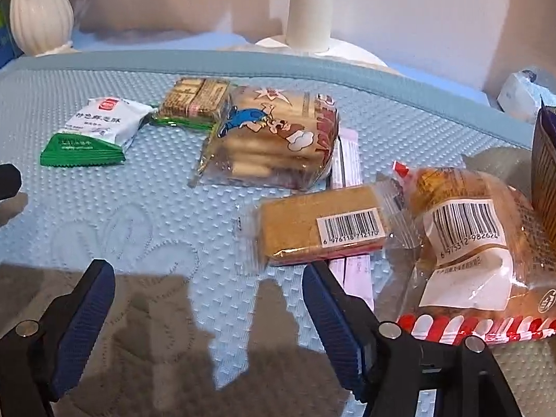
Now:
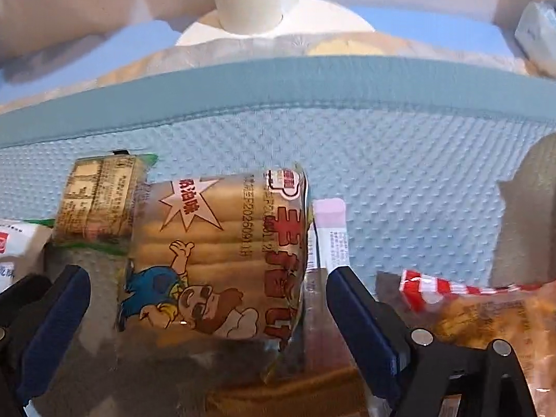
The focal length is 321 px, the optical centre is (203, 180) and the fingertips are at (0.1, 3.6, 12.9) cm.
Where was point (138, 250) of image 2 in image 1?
[238, 105]
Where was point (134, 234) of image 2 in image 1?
[234, 101]
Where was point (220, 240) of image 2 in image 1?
[290, 108]
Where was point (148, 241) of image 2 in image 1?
[244, 102]
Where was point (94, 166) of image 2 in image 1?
[198, 81]
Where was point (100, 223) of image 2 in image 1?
[200, 105]
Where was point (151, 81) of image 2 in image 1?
[240, 53]
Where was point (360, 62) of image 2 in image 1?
[375, 72]
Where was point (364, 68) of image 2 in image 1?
[377, 75]
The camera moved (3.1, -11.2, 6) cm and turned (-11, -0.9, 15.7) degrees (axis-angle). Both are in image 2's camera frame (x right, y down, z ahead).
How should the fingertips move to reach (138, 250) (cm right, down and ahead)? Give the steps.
Match in image 1: (238, 105)
Lens distortion: small
With the camera's turn undone = (238, 105) rotated by (11, 0.9, -15.7) degrees = (214, 29)
Disparity in y = 29 - 250 = -221 px
Pixels from centre = 29 - 180 = -151 px
Depth = (focal length * move down - pixels from centre * move ahead) / disparity = (321 * (-11.2) - (-151) * 6) / (-221) = (-3595.2 - (-906)) / (-221) = -2689.2 / (-221) = 12.2 cm
Right of the camera = (x - centre x) * depth / focal length = (138 - 203) * 12.2 / 321 = -2.5 cm
Down from the camera = (y - centre y) * depth / focal length = (250 - 180) * 12.2 / 321 = 2.7 cm
Offset = (right, down, depth) - fingertips = (-2.5, 2.7, 12.2) - (0.1, 3.6, 12.9) = (-2.6, -0.9, -0.7) cm
Between the fingers? maybe
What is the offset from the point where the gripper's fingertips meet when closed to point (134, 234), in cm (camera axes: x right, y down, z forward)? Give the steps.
Match in image 1: (234, 101)
Lens distortion: small
With the camera's turn undone = (234, 101) rotated by (11, 0.9, -15.7) degrees = (208, 25)
Disparity in y = 25 - 234 = -209 px
Pixels from centre = 25 - 180 = -155 px
Depth = (focal length * move down - pixels from centre * move ahead) / disparity = (321 * (-11.2) - (-155) * 6) / (-209) = (-3595.2 - (-930)) / (-209) = -2665.2 / (-209) = 12.8 cm
Right of the camera = (x - centre x) * depth / focal length = (134 - 203) * 12.8 / 321 = -2.8 cm
Down from the camera = (y - centre y) * depth / focal length = (234 - 180) * 12.8 / 321 = 2.2 cm
Offset = (right, down, depth) - fingertips = (-2.8, 2.2, 12.8) - (0.1, 3.6, 12.9) = (-2.9, -1.4, -0.1) cm
Between the fingers? maybe
